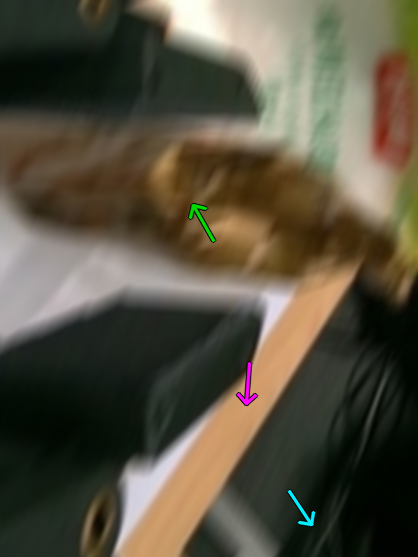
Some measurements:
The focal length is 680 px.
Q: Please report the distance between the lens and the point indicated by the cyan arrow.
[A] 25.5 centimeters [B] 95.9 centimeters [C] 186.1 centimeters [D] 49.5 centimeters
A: C
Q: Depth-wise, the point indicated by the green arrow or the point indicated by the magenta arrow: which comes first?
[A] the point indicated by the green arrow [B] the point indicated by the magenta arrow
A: A
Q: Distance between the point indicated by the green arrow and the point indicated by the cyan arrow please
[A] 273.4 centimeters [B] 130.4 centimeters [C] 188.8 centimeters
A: C
